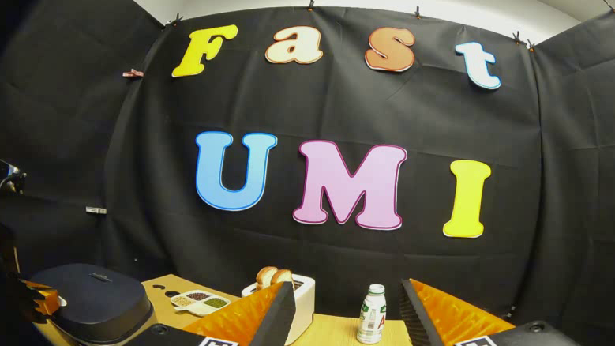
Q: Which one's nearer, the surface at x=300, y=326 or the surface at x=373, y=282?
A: surface at x=300, y=326
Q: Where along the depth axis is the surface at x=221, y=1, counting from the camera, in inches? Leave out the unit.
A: 45.7
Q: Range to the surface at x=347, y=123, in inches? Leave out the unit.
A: 35.4
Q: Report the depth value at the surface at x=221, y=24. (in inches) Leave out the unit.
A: 41.6
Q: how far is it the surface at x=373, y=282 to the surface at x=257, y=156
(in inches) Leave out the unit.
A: 26.1
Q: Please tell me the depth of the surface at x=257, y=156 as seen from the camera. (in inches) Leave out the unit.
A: 36.5
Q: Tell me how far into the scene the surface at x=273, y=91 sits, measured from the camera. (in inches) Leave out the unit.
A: 37.9
